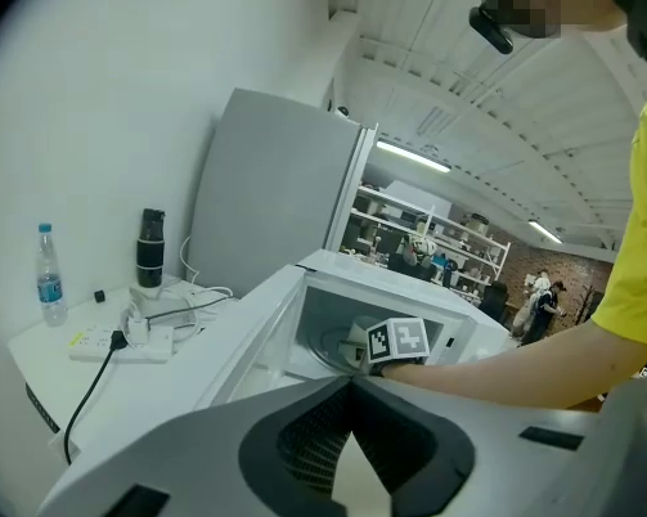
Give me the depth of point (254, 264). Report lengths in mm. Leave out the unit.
708

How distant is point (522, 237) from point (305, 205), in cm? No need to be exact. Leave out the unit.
542

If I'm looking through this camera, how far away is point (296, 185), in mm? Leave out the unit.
664

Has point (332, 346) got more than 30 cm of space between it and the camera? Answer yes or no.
yes

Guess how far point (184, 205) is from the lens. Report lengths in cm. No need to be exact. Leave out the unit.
70

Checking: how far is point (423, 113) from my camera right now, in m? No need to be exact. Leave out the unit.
2.05

